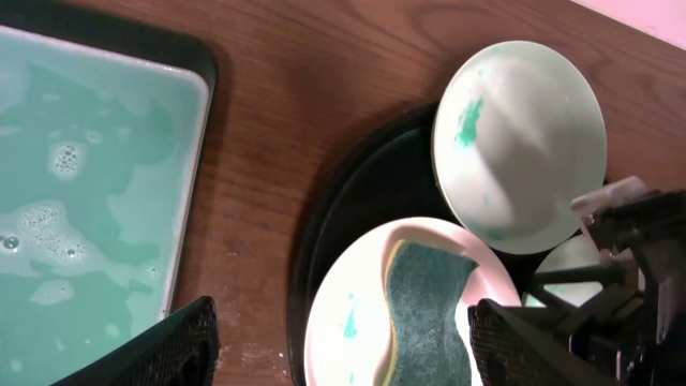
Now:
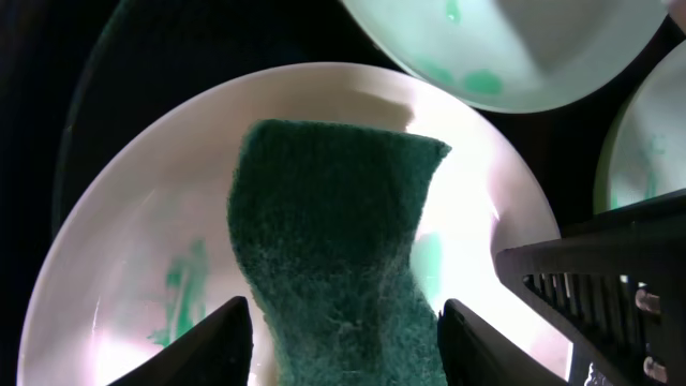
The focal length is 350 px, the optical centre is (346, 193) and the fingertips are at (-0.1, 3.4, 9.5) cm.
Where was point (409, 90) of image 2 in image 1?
[464, 237]
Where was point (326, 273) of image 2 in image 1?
[427, 308]
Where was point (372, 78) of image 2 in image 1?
[450, 229]
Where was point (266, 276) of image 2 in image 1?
[401, 305]
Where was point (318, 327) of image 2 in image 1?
[420, 330]
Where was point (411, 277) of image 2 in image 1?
[454, 320]
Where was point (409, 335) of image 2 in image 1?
[453, 345]
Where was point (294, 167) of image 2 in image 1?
[421, 263]
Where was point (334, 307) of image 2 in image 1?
[429, 322]
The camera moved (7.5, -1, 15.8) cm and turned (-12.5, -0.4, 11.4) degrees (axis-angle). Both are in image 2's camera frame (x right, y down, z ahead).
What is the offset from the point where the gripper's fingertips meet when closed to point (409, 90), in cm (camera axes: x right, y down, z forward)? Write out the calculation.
Match in image 1: (464, 237)
Lens distortion: small
Corrected for the turn = (464, 237) rotated by (12.5, 0.4, -11.4) degrees = (466, 136)
Shift in x = 466 - 409 = 57 px
Pixels from centre = 466 - 346 = 120 px
Depth = (focal length * move right - pixels from centre * move ahead) / shift = (350 * 7.5 - 120 * 15.8) / 57 = (2625 - 1896) / 57 = 729 / 57 = 12.8 cm
Right of the camera = (x - centre x) * depth / focal length = (409 - 346) * 12.8 / 350 = 2.3 cm
Down from the camera = (y - centre y) * depth / focal length = (90 - 193) * 12.8 / 350 = -3.8 cm
From the fingertips = (right, down, depth) - fingertips = (2.3, -3.8, 12.8) - (-0.1, 3.4, 9.5) = (2.4, -7.2, 3.3) cm
Between the fingers? no
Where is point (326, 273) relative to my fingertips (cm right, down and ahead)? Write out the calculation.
Match in image 1: (427, 308)
Lens distortion: small
Corrected for the turn = (427, 308) rotated by (12.5, 0.4, -11.4) degrees = (439, 211)
Shift in x = 439 - 326 = 113 px
Pixels from centre = 439 - 346 = 93 px
Depth = (focal length * move right - pixels from centre * move ahead) / shift = (350 * 7.5 - 93 * 15.8) / 113 = (2625 - 1469.4) / 113 = 1155.6 / 113 = 10.2 cm
Right of the camera = (x - centre x) * depth / focal length = (326 - 346) * 10.2 / 350 = -0.6 cm
Down from the camera = (y - centre y) * depth / focal length = (273 - 193) * 10.2 / 350 = 2.3 cm
From the fingertips = (right, down, depth) - fingertips = (-0.6, 2.3, 10.2) - (-0.1, 3.4, 9.5) = (-0.5, -1.1, 0.7) cm
Between the fingers? maybe
